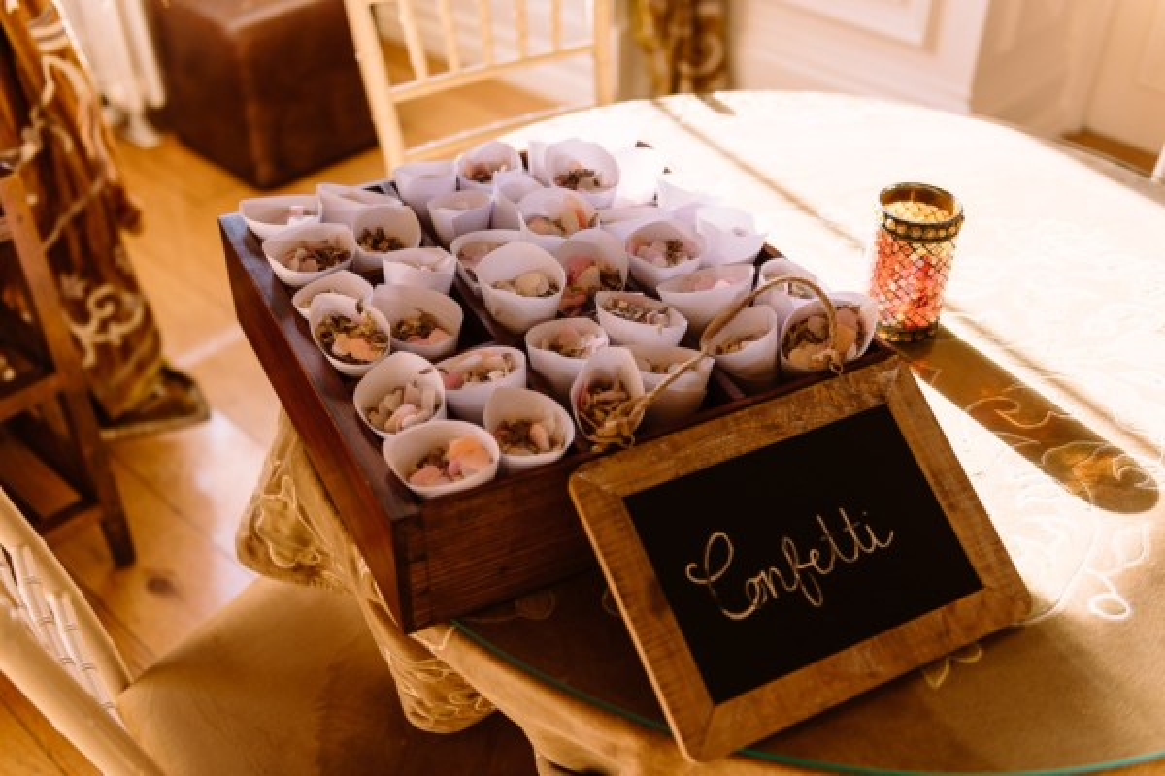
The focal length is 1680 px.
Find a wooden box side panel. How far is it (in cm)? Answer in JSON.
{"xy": [325, 421], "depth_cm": 101.0}
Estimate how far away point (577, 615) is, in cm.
99.3
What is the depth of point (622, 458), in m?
0.947
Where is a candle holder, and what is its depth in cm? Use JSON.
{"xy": [913, 258], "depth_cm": 114.9}
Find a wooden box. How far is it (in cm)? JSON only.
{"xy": [430, 530], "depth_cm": 92.8}
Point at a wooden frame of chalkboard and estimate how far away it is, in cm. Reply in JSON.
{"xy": [795, 555], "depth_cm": 96.5}
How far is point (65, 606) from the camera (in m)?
1.125
